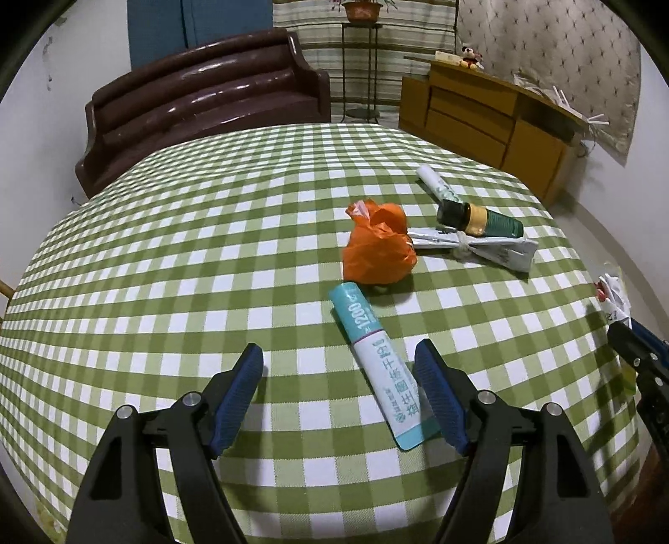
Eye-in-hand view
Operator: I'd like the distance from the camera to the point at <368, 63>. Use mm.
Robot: 1393
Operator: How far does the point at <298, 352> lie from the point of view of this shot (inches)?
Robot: 4.8
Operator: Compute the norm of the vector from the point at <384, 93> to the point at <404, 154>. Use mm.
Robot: 1918
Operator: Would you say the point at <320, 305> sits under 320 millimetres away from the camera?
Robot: yes
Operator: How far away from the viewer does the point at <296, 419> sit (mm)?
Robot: 102
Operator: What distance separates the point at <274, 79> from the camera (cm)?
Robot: 142.8
